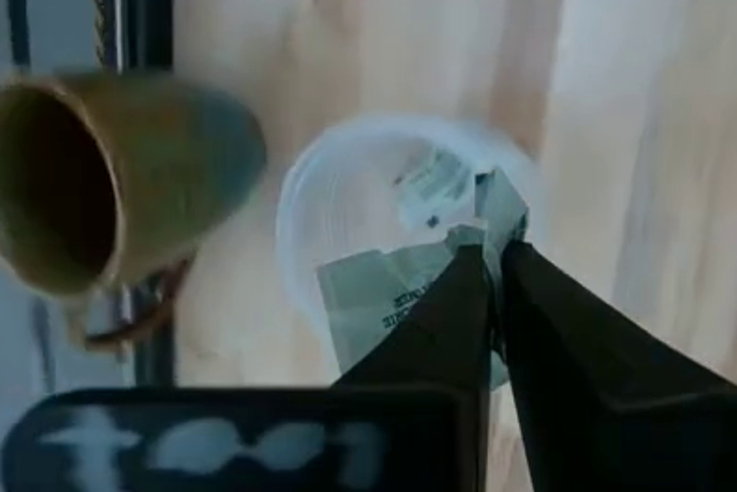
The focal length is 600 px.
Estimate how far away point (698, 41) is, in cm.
25.3
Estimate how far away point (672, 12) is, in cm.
25.4
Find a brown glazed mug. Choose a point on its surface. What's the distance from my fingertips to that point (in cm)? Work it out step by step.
Where the fingertips would meet: pixel (503, 274), depth ≈ 11.0 cm
Brown glazed mug: pixel (114, 159), depth ≈ 23.3 cm
Ahead = object depth − fingertip depth = 23.3 − 11.0 = 12.3 cm
Right of the fingertips ≈ -14.0 cm
Down from the fingertips ≈ -2.3 cm
Distance = √(ahead² + right² + down²) = √(12.3² + (-14.0)² + (-2.3)²) = 18.8 cm
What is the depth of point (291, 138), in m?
0.340
